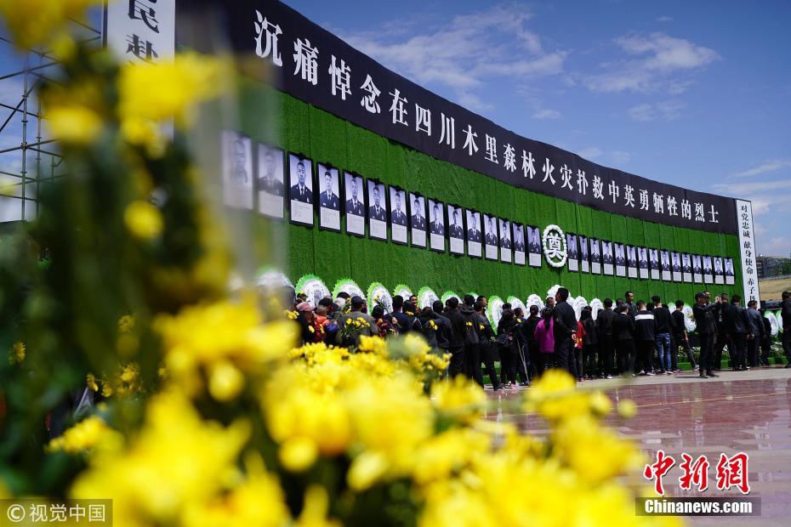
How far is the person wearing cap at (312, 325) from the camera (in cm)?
573.8
